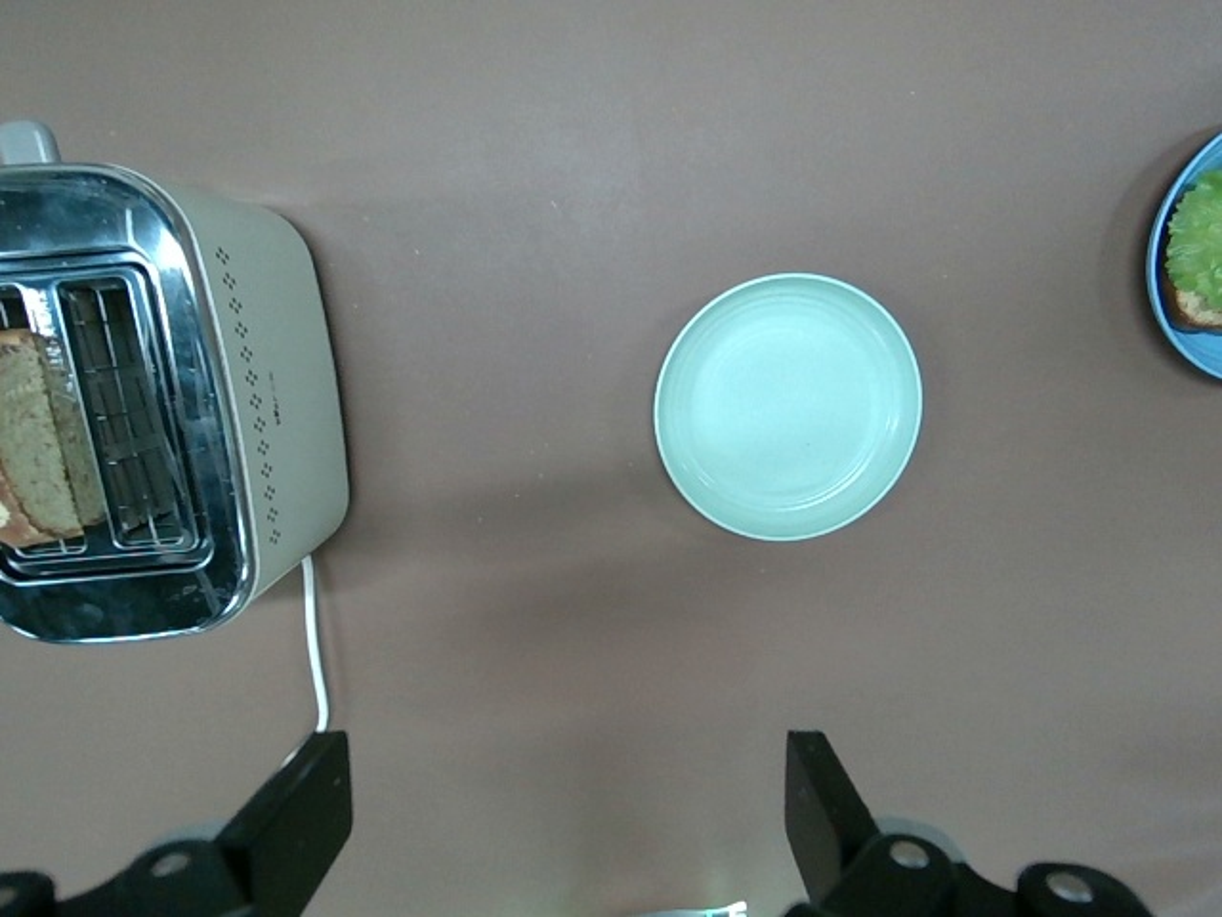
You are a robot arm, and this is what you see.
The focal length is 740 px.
### If the arm reached for the image centre instead of the toaster, which way would it need to shift to reach the toaster, right or left?
Left

### Suppose you trimmed away the left half of the picture. Would most of the toaster remain?
No

